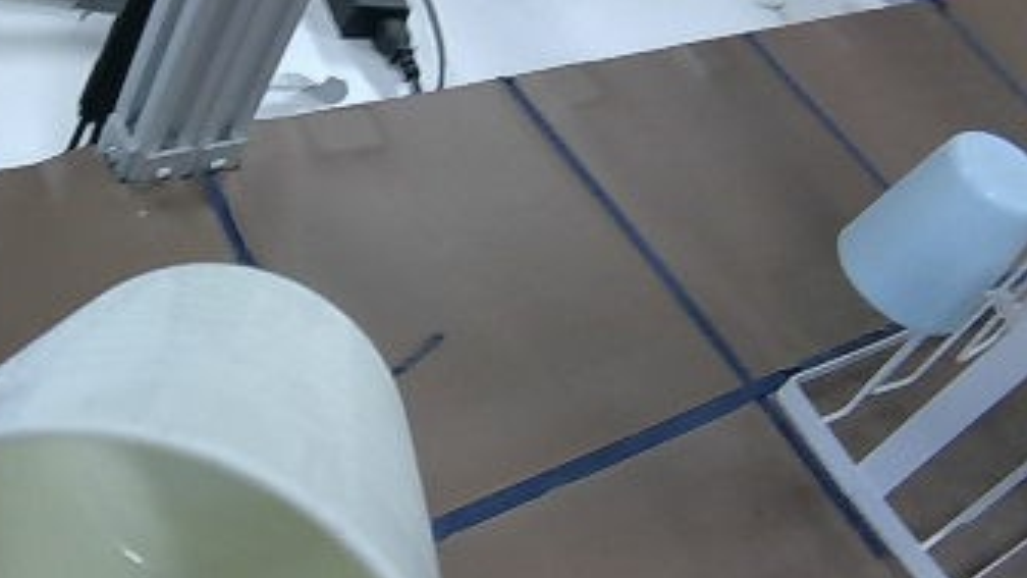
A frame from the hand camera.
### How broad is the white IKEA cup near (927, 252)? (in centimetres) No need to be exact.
6 cm

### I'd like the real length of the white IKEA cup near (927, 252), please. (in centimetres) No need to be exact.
10 cm

